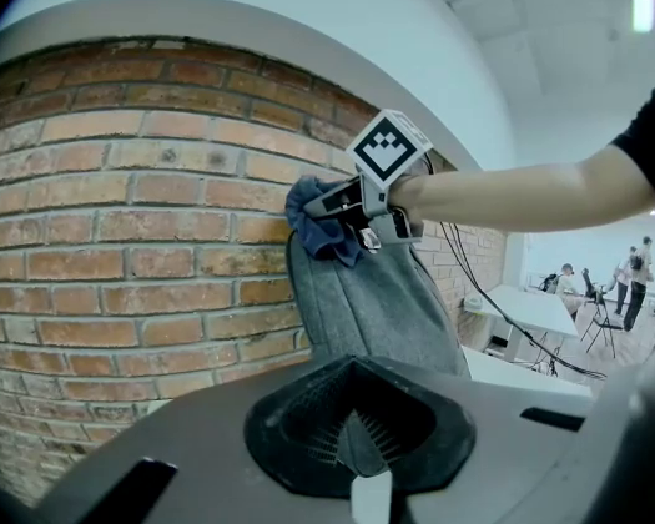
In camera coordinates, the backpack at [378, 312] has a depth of 23 cm.
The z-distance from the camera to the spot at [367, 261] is 32 cm.
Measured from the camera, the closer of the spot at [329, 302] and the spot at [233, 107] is the spot at [329, 302].
